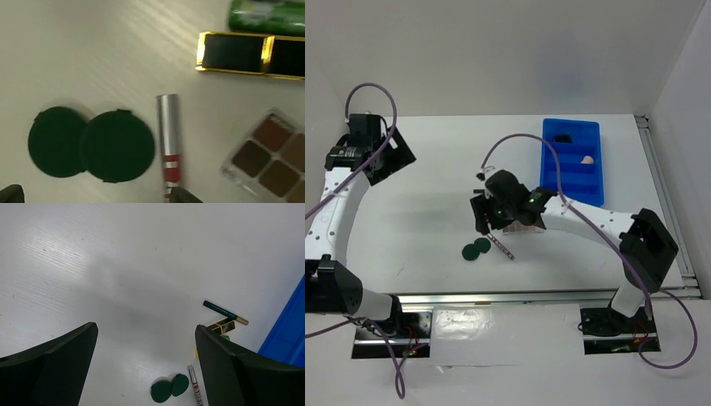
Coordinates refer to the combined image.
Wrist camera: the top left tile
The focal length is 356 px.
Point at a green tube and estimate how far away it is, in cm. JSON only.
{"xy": [295, 17], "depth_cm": 19.1}
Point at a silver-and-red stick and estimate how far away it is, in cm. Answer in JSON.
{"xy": [171, 163], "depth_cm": 23.6}
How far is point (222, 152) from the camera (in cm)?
23.3
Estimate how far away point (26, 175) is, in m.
0.280
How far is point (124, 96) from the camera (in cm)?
24.5
